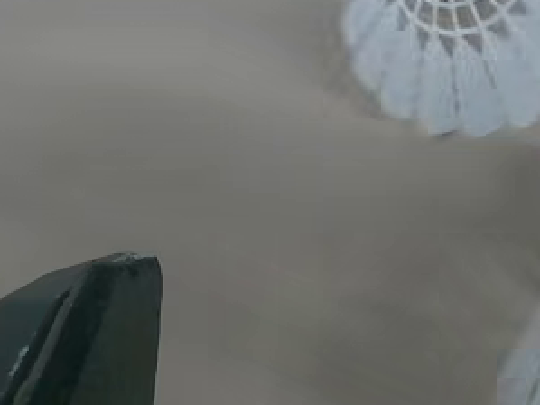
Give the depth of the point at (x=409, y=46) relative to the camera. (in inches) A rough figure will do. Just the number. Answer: 7
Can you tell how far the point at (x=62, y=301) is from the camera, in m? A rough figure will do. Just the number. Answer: 0.08
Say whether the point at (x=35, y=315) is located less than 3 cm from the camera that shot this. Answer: No
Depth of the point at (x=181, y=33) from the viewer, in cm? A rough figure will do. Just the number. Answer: 19
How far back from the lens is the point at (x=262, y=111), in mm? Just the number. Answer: 171
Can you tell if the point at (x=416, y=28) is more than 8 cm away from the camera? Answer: Yes
